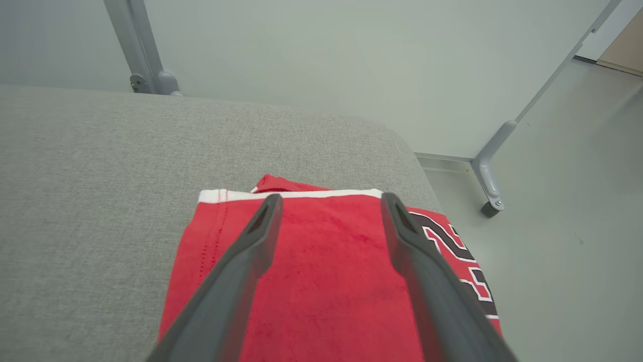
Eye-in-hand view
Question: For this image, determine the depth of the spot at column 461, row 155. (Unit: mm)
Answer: 806 millimeters.

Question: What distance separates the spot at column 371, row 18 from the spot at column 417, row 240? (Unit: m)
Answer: 0.570 meters.

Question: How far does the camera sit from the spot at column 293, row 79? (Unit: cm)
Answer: 60.7 centimeters.

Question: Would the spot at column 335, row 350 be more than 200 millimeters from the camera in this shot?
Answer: No.

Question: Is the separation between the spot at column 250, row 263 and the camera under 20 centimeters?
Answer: Yes.

